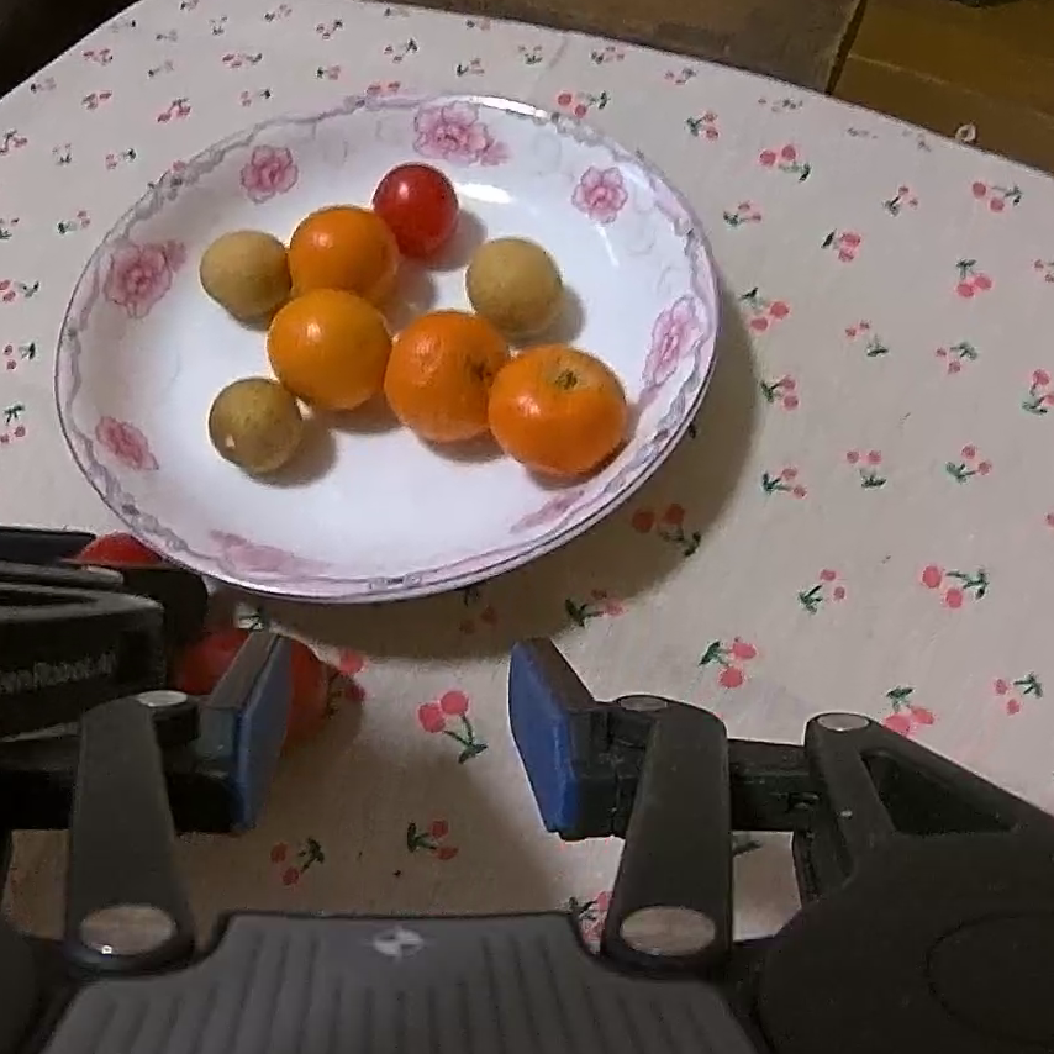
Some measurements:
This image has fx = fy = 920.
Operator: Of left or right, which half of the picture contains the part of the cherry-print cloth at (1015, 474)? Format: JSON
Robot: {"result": "right"}
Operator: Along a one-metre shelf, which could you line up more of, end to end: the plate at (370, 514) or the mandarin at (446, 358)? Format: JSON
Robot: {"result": "the mandarin"}
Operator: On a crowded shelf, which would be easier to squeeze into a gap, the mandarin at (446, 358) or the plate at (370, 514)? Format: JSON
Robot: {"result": "the mandarin"}
